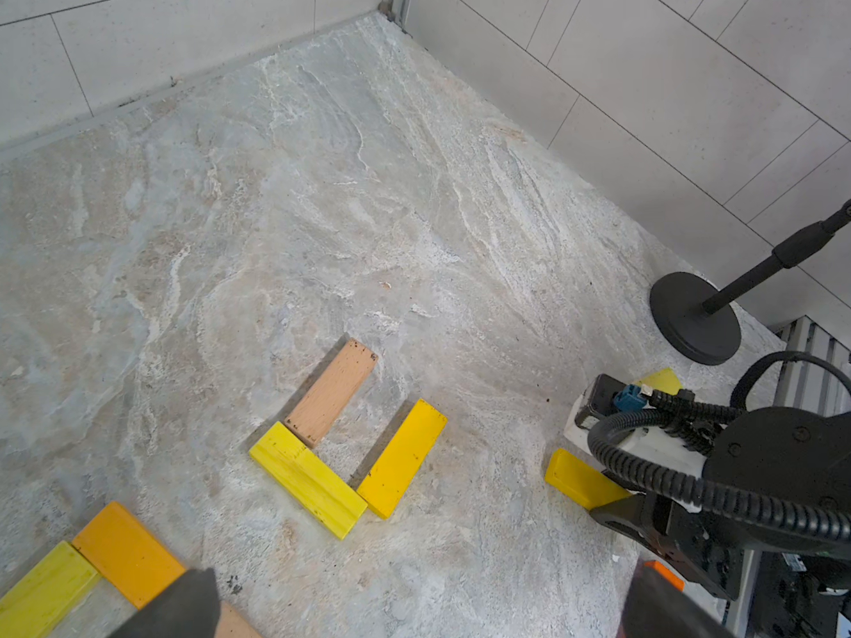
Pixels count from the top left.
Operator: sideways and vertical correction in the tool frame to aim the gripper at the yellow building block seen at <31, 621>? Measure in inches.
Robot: 8.4 in to the left and 5.8 in down.
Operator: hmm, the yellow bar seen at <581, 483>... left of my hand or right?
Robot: Right.
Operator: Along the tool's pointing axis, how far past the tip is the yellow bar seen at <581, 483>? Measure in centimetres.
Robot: 21.6 cm.
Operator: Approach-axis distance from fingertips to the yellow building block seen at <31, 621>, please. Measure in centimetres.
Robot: 8.2 cm.
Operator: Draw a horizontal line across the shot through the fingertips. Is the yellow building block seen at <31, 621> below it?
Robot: Yes.
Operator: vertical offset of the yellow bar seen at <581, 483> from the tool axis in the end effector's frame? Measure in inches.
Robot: 7.3 in down.
